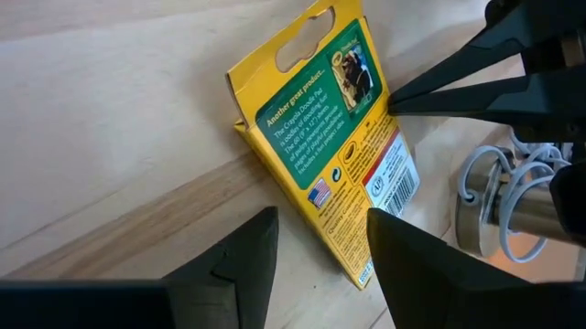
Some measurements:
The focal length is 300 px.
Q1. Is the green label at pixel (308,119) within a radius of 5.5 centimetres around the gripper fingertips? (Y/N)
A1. Y

